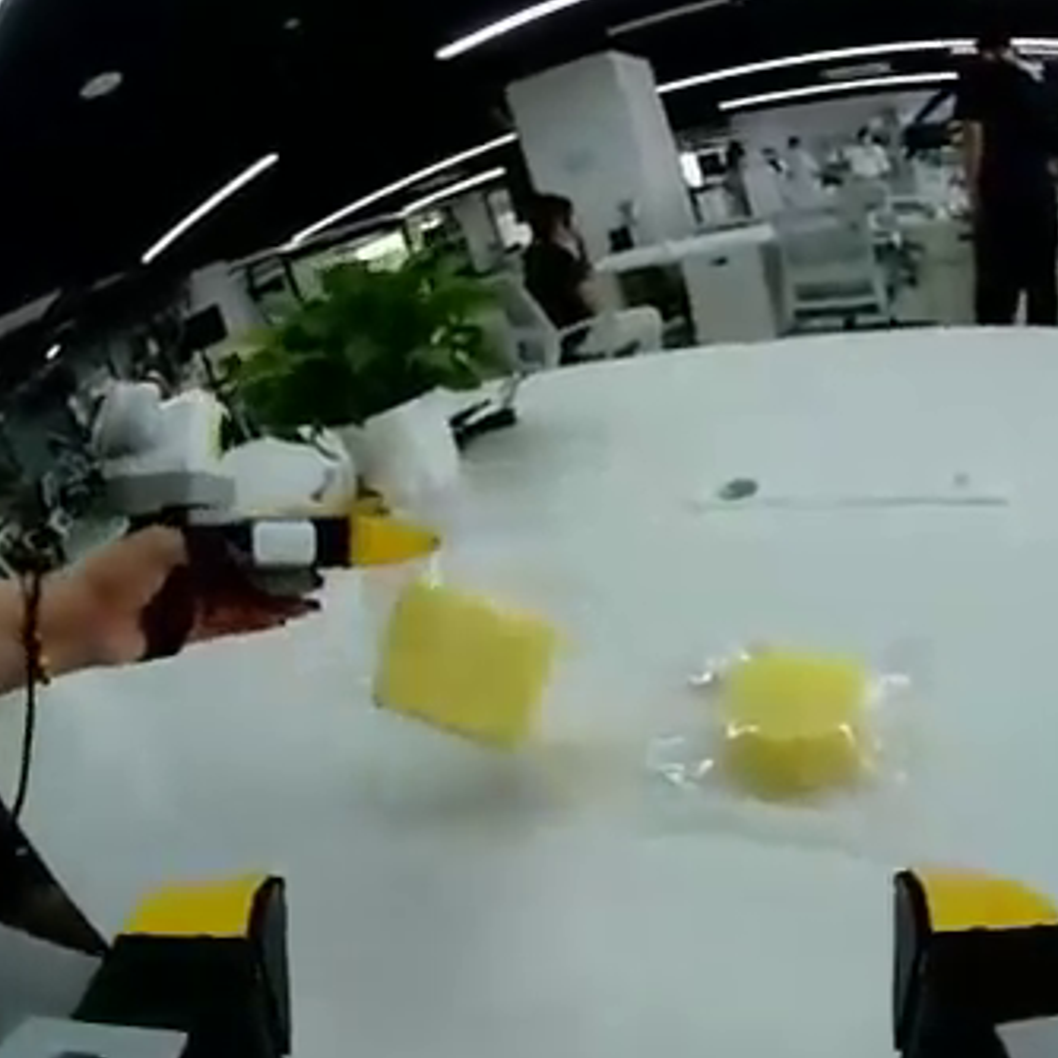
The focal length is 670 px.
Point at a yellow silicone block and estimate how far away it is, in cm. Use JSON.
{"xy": [464, 660], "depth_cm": 35.8}
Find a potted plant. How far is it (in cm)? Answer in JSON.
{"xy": [403, 381], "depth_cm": 77.4}
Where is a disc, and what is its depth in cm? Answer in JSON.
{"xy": [739, 489], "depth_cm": 63.0}
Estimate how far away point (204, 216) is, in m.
4.349
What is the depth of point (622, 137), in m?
4.226
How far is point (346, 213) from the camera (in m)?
4.733
